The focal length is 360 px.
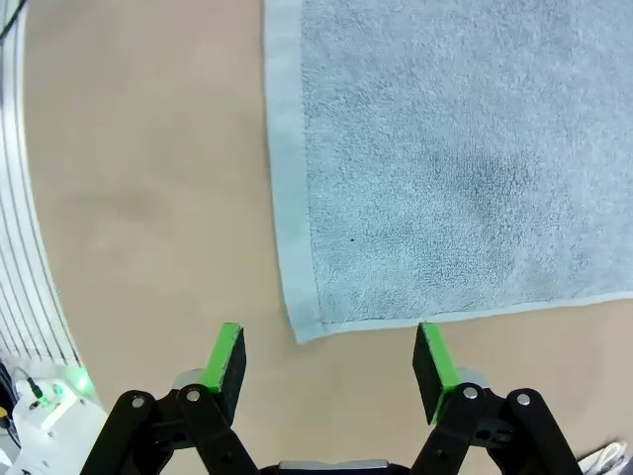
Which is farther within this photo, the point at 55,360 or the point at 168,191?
the point at 55,360

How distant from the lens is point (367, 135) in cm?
16.9

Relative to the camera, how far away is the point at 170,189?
0.181m

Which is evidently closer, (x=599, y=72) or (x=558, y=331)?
(x=599, y=72)

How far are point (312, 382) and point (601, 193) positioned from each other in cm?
22.1

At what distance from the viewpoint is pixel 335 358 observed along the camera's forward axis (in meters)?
0.212

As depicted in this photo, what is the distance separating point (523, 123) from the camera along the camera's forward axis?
162mm

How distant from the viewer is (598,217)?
17.5 cm

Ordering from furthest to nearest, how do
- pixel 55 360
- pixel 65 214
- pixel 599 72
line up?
pixel 55 360, pixel 65 214, pixel 599 72

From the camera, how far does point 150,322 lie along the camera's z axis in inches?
8.24

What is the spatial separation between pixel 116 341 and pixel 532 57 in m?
0.314

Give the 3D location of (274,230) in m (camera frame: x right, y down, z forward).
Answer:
(-0.023, -0.008, 0.187)

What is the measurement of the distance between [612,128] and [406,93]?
137 mm

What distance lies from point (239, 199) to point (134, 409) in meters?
0.120

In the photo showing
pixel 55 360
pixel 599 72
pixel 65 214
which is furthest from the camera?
pixel 55 360

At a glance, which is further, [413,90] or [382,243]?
[382,243]

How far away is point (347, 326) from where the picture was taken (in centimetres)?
20.4

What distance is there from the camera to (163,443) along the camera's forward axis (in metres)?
0.090

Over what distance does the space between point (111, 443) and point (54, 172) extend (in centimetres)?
18.1

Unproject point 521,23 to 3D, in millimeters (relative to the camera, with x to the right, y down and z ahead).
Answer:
(109, -119, 143)

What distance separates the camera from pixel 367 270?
0.629 ft

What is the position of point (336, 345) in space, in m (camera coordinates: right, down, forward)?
(0.011, 0.060, 0.209)

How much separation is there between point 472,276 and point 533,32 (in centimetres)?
14.4
